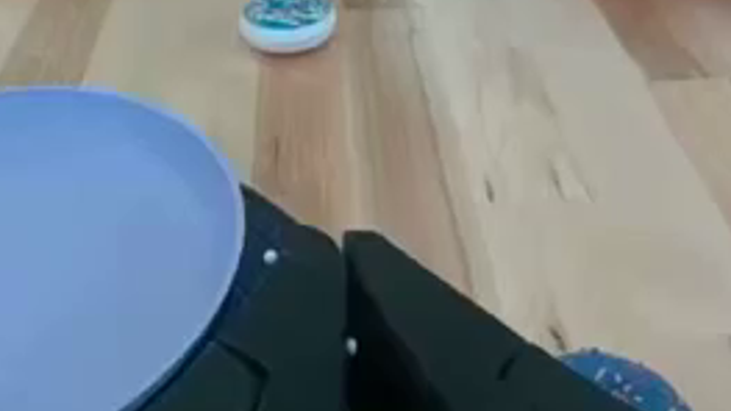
Q: From the camera, how far is point x=629, y=242? Answer in mm. A rough figure will do. Reply in plain English.
A: Point x=629, y=242 lies at roughly 339 mm from the camera.
Q: Range to point x=301, y=95? Answer in mm. A rough figure will do. Reply in plain English.
A: The range from the camera to point x=301, y=95 is 415 mm.
Q: So how far away from us is point x=218, y=4 in this picture? Answer in mm. A rough figure will do. Reply in plain English.
A: Measured from the camera, point x=218, y=4 is 489 mm away.
